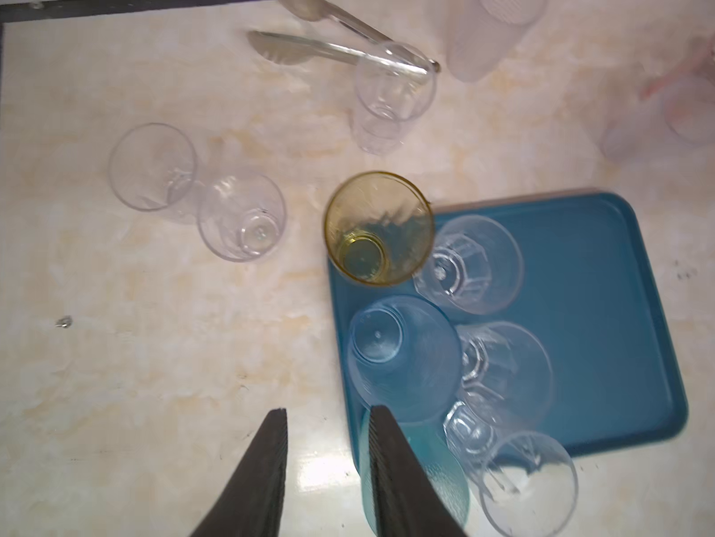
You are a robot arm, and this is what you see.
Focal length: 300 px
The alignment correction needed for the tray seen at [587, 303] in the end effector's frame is 0.31m to the right and 0.12m down.
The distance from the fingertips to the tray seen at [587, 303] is 0.40m.
